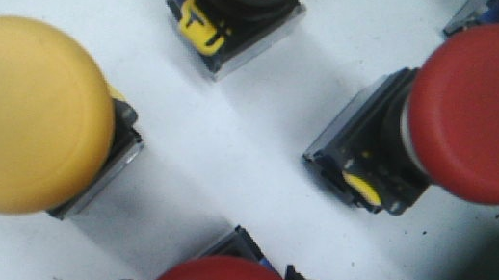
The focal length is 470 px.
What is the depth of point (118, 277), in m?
0.166
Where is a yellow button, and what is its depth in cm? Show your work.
Location: (12, 123)
Opposite edges: (11, 16), (11, 212)
Apparent span = 212 - 16 = 196 px
Real span: about 3.7 cm
Distance = focal length * real span / apparent span = 470 * 3.7 / 196 = 8.9 cm
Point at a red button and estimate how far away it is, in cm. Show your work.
Location: (465, 94)
Opposite edges: (464, 32), (464, 198)
Apparent span = 198 - 32 = 166 px
Real span: about 3.5 cm
Distance = focal length * real span / apparent span = 470 * 3.5 / 166 = 9.9 cm
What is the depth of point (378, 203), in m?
0.136
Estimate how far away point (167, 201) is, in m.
0.168
